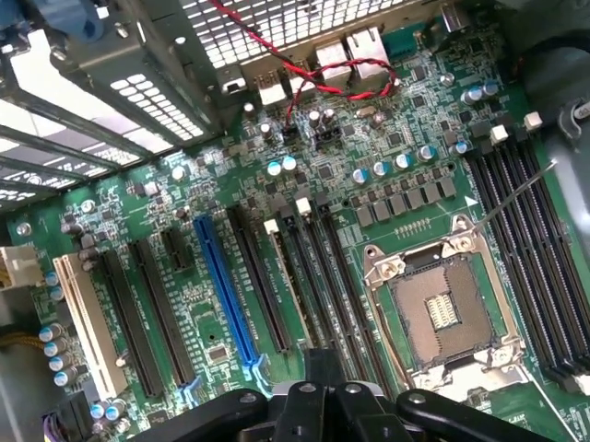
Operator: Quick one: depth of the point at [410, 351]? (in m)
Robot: About 0.216m.
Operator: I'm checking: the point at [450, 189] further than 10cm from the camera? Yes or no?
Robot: Yes.
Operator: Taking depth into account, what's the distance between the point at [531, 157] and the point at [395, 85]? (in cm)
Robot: About 9.1cm.
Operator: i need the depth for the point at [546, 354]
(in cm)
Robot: About 21.1cm.
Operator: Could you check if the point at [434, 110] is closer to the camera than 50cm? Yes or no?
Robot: Yes.
